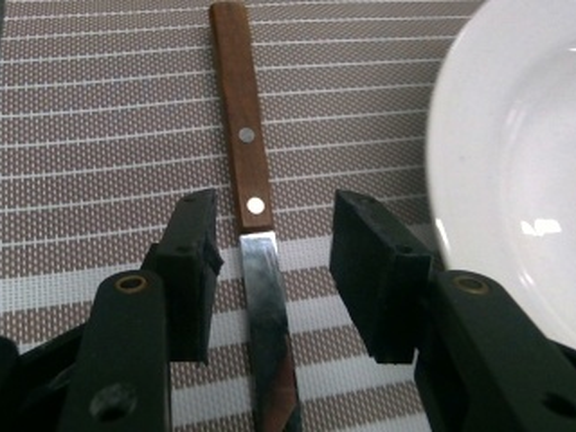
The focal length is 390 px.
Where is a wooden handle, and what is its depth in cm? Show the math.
Pixel: (236, 80)
Opposite edges: (223, 119), (260, 114)
Apparent size = sqrt((260 - 223)^2 + (119 - 114)^2) = 37 px
True size ≈ 1.4 cm
Depth = focal length * true size / apparent size = 390 * 1.4 / 37 = 14.8 cm
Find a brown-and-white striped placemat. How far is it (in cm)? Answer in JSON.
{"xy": [112, 139], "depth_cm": 15.4}
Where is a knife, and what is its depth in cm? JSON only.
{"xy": [270, 362], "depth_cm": 13.4}
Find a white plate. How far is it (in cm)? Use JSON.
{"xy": [522, 137], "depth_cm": 16.0}
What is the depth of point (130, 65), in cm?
16.3
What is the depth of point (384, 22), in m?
0.185
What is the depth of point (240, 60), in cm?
15.4
